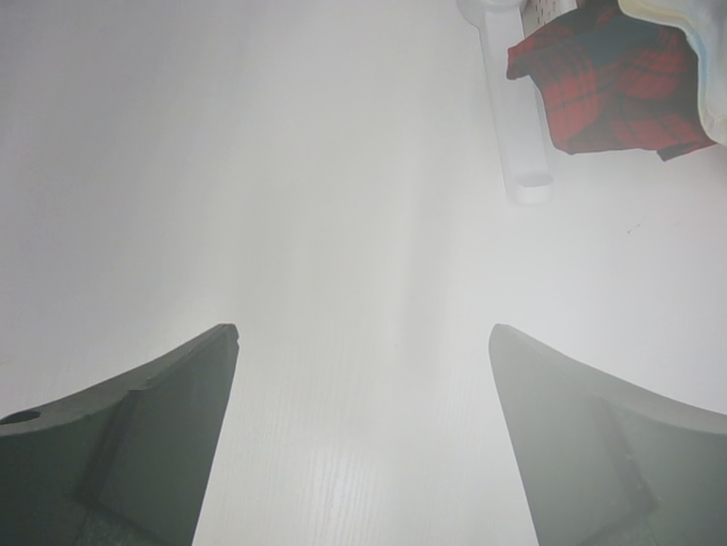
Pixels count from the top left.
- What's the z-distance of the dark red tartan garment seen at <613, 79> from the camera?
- 24.2cm.
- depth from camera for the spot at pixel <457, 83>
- 36.9cm.
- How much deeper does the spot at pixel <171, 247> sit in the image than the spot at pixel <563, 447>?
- 24.6cm.
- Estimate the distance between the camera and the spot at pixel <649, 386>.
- 35.3cm.
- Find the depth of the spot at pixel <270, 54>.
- 36.3cm.
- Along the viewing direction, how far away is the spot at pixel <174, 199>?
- 34.7cm.
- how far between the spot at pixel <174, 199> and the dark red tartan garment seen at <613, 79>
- 30.9cm.
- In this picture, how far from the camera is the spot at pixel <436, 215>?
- 35.7cm.
